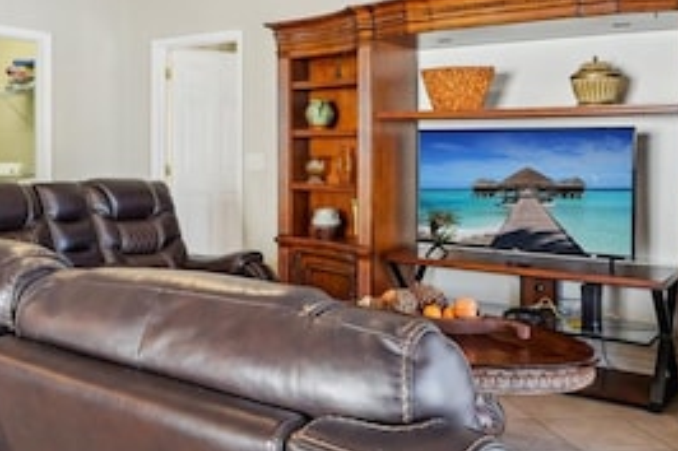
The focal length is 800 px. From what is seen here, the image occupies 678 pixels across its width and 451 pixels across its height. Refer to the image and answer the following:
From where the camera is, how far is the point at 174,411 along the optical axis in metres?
1.11

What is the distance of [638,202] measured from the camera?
4447mm

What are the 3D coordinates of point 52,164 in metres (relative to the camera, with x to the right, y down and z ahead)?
(-2.17, -0.46, 5.84)

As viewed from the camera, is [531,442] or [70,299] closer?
[70,299]

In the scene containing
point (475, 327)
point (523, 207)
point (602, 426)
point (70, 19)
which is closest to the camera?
point (475, 327)

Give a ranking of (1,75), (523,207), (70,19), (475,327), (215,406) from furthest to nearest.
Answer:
(1,75) > (70,19) > (523,207) > (475,327) > (215,406)

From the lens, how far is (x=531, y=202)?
4.53 m

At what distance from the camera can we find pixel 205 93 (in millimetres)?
6378

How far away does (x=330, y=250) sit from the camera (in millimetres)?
4977

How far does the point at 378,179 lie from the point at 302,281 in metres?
0.86

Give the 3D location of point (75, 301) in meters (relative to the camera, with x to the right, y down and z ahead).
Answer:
(-0.45, 0.13, 1.35)

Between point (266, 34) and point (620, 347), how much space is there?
2970 mm

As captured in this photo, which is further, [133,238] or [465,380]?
[133,238]

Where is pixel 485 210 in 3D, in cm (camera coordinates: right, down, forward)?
(79, -10, 468)

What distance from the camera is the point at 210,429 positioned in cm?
107

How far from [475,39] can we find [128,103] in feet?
9.83

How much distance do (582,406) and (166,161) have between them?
3.57 m

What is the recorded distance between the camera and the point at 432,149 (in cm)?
480

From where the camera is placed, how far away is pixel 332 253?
4982 mm

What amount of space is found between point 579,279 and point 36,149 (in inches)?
153

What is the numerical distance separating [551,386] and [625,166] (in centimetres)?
194

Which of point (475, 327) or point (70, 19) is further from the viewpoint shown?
point (70, 19)

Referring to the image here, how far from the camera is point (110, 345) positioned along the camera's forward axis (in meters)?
1.26
